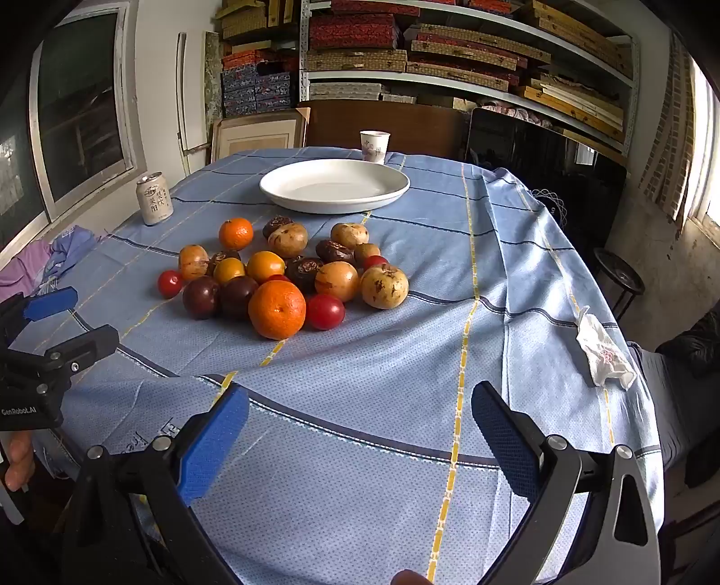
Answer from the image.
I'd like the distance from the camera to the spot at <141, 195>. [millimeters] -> 349 mm
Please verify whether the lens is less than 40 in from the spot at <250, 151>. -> yes
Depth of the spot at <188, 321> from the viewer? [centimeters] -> 23.0 cm
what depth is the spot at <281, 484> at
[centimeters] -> 12.9 cm
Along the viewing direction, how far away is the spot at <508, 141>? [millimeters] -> 1036 mm
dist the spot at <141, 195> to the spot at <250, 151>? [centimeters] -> 50.0 cm
